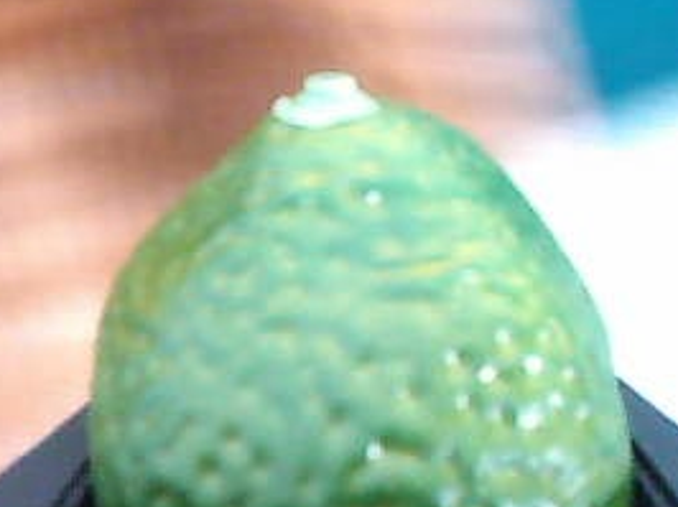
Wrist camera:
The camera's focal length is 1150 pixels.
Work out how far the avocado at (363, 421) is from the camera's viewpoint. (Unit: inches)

Its depth is about 3.4 in.

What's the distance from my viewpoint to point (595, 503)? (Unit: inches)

That's 3.7 in.

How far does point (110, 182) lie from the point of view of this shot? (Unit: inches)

9.3 in.

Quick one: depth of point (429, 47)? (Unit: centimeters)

Its depth is about 19.6 cm.

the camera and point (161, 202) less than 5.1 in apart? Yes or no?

No

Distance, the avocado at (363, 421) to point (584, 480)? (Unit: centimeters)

approx 1.9 cm

